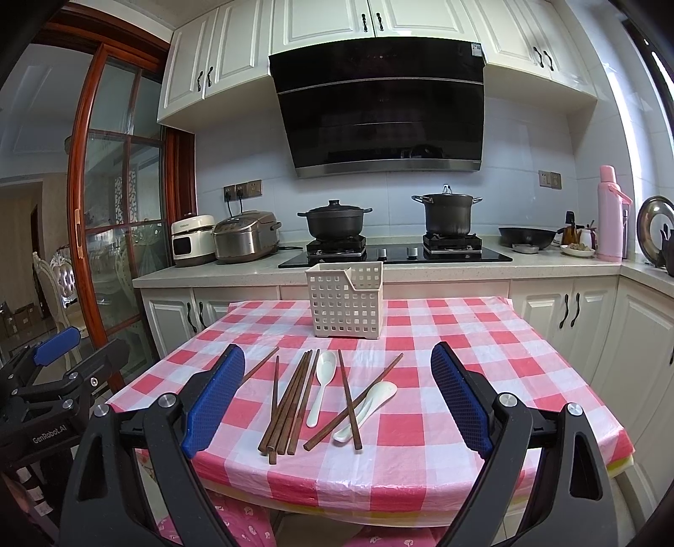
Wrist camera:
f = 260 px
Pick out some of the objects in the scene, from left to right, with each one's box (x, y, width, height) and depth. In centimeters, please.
1. silver rice cooker: [213, 210, 68, 54], 104.4 cm
2. black range hood: [270, 37, 214, 140], 90.7 cm
3. brown wooden chopstick: [275, 351, 37, 104], 25.3 cm
4. black gas stove: [278, 234, 234, 34], 91.7 cm
5. brown wooden chopstick: [287, 349, 33, 106], 30.4 cm
6. black cooking pot: [297, 200, 75, 40], 96.0 cm
7. brown wooden chopstick: [303, 353, 101, 98], 28.5 cm
8. white plastic basket: [306, 262, 77, 77], 51.7 cm
9. white spoon: [306, 351, 31, 77], 42.6 cm
10. white spoon: [332, 381, 65, 62], 34.0 cm
11. black cooking pot: [412, 194, 70, 42], 88.8 cm
12. black frying pan: [499, 227, 57, 23], 89.8 cm

